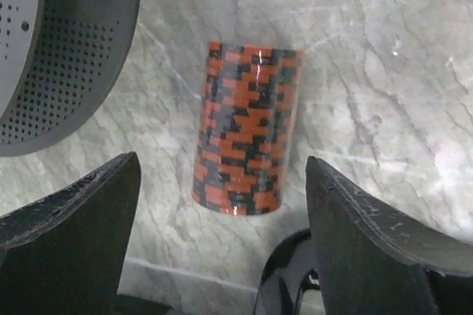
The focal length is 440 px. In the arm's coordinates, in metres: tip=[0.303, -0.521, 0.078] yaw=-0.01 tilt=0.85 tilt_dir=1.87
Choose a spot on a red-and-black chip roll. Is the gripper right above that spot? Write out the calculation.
Red-and-black chip roll: pixel (247, 128)
Going straight down, the gripper lands at: (238, 158)
Offset right in the picture ≈ 0.004 m
Offset up in the picture ≈ 0.011 m
Picture right, in the arm's axes = (cos(yaw), sin(yaw)) = (cos(-0.01), sin(-0.01)) = (1.000, -0.010)
Picture up, in the arm's axes = (-sin(yaw), cos(yaw)) = (0.010, 1.000)
Move = offset right × picture right + offset up × picture up = 0.004 × (1.000, -0.010) + 0.011 × (0.010, 1.000) = (0.004, 0.011) m
New position = tip + move = (0.303, -0.521) + (0.004, 0.011) = (0.307, -0.510) m
Length of the move = √(0.004² + 0.011²) = 0.012 m
Lined up (within 0.02 m)? 0.012 < 0.02, so yes
